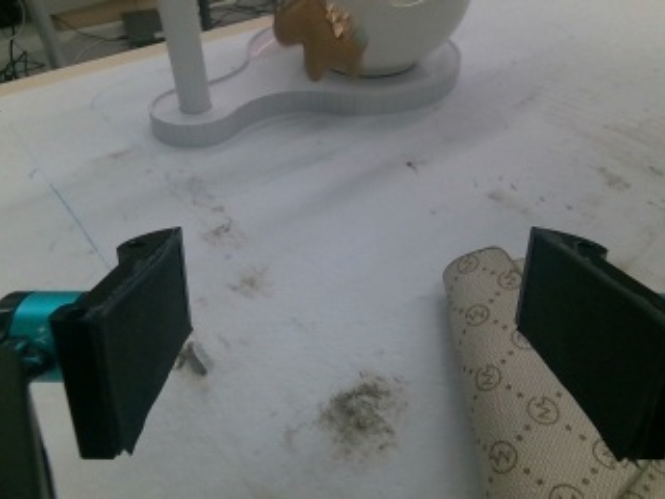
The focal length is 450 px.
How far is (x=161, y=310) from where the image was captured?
0.287 feet

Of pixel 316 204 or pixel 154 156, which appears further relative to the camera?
pixel 154 156

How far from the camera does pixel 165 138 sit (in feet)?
0.913

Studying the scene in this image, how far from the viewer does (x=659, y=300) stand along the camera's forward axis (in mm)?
74

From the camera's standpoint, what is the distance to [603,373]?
0.080m

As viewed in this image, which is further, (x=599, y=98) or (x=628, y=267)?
(x=599, y=98)

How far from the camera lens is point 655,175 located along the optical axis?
10.83 inches

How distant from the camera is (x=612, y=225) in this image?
9.41 inches

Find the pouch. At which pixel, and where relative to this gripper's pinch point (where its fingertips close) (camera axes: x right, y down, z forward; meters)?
(537, 414), offset (0.054, 0.040, 0.017)

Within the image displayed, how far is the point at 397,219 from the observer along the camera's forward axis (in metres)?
0.235

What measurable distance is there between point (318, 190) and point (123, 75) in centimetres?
21.3

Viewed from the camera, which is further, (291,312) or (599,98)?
(599,98)

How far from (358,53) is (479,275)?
0.590ft

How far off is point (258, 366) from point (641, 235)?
0.202 m

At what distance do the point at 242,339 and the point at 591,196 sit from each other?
0.679 ft

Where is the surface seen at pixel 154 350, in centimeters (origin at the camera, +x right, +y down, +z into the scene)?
(-3.3, 1.9, 8.3)

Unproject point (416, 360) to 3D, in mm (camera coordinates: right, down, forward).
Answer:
(32, 43, 175)

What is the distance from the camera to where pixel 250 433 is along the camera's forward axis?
151mm
